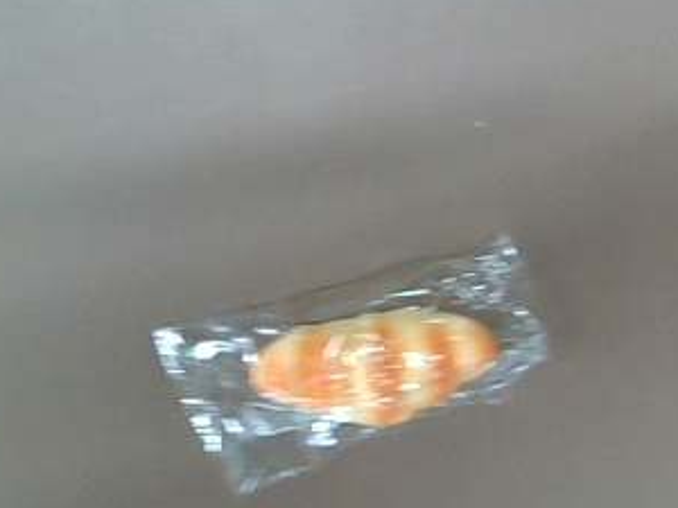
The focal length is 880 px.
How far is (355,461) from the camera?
21.00 inches

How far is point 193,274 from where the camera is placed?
501 millimetres

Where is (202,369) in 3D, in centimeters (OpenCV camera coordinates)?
(-7.7, 6.6, 51.4)

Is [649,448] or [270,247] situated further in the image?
[649,448]

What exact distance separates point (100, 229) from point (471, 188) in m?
0.204

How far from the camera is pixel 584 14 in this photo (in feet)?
1.549

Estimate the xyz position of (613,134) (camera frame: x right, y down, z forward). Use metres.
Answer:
(0.158, -0.069, 0.489)

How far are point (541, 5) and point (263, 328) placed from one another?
0.237 metres

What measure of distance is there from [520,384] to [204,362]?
0.188 meters

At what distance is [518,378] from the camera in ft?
1.717

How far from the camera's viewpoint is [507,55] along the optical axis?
1.563 feet

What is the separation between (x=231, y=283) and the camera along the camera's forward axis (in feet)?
1.650

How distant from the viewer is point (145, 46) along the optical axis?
469 mm

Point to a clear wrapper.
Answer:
(358, 362)

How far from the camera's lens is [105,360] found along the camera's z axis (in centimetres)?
51.2

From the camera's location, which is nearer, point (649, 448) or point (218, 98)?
point (218, 98)

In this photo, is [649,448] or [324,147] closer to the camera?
[324,147]

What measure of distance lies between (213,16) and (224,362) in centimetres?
19.1
